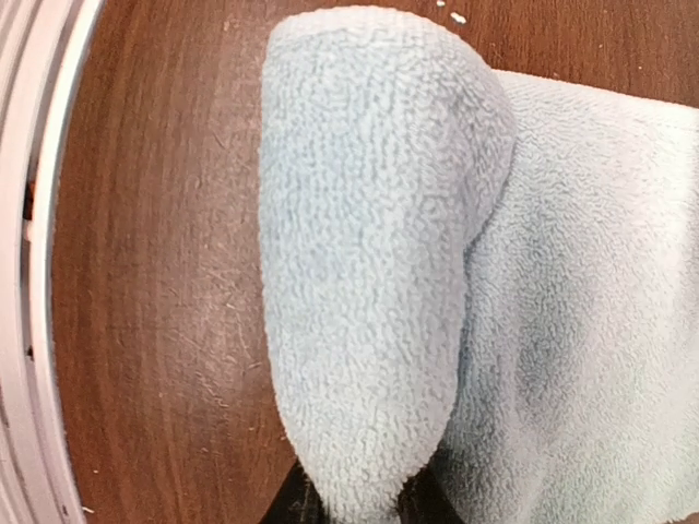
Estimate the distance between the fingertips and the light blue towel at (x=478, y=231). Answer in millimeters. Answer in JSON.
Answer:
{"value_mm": 68}
